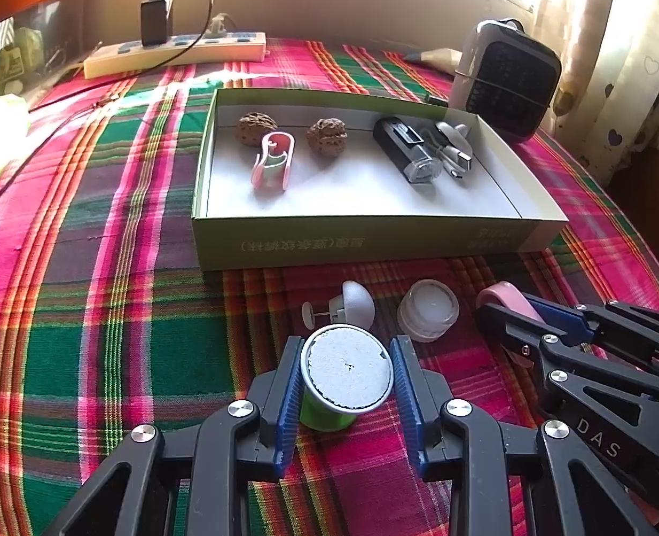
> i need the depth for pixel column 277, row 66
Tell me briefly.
Around 35.2 centimeters.
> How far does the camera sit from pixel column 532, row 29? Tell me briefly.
Estimated at 41.2 centimeters.
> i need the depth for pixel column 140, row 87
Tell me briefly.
Looks like 27.9 centimeters.
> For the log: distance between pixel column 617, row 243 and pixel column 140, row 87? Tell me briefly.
Just about 55.8 centimeters.
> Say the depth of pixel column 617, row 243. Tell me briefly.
26.2 centimeters or so.
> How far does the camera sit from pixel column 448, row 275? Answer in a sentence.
The camera is 18.5 centimeters from pixel column 448, row 275.
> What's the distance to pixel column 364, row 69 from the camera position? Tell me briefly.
About 40.2 centimeters from the camera.
